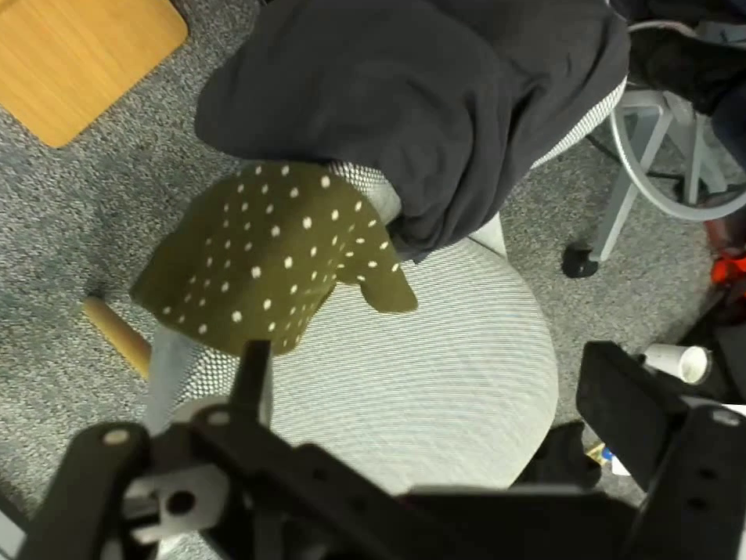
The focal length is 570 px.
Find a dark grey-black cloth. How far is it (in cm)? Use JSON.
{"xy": [430, 88], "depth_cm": 24.1}
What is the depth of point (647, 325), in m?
1.565
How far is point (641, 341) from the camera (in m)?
1.564
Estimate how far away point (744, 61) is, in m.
0.851
